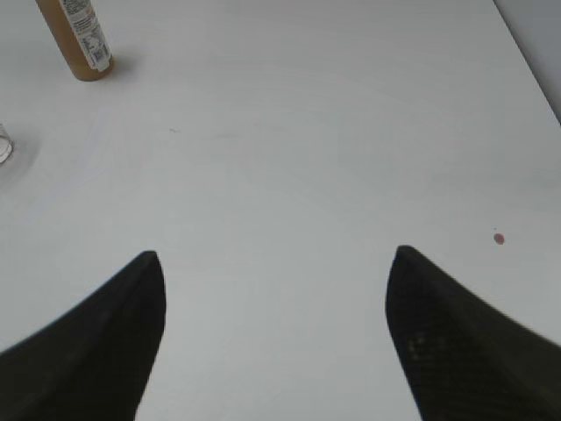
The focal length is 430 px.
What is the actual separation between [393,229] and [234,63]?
284 mm

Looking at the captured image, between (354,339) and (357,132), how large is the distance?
0.21 m

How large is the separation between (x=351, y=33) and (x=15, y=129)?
1.333 ft

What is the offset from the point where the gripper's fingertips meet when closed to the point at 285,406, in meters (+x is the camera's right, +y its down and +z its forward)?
(0.003, 0.120, 0.177)

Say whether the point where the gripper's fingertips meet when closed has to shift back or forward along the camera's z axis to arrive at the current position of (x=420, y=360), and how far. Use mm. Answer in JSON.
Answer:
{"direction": "back", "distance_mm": 20}

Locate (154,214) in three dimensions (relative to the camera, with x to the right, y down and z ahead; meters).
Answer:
(-0.117, 0.018, 0.394)

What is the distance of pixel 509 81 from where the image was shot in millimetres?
487

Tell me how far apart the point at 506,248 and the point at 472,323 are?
31.9 cm

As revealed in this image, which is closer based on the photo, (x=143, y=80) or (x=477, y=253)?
(x=477, y=253)

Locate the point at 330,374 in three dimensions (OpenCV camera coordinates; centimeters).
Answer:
(3.4, 12.9, 30.9)

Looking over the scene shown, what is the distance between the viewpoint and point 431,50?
525 mm

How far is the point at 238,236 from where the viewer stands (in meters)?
0.38

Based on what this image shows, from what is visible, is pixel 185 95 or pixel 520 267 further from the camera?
pixel 185 95

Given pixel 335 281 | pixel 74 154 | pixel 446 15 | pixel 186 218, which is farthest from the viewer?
pixel 446 15

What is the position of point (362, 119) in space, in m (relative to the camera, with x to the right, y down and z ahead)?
(0.085, -0.080, 0.458)

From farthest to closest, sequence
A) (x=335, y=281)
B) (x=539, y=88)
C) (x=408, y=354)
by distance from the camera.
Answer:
1. (x=539, y=88)
2. (x=335, y=281)
3. (x=408, y=354)

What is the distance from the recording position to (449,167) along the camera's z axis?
41.6 centimetres

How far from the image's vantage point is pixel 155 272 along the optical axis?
110 millimetres

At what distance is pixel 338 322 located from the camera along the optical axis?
33.1 cm

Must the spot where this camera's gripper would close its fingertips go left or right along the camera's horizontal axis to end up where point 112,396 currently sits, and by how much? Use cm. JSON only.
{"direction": "left", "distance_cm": 3.2}

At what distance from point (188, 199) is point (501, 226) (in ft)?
0.92

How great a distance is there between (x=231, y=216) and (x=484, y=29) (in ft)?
1.33

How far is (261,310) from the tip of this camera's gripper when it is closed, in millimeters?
227

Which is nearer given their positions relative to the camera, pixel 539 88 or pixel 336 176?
pixel 336 176

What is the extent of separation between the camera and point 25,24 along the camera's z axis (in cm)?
58.2

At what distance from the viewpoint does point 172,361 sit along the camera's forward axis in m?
0.32

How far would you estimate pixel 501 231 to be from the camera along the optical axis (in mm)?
372
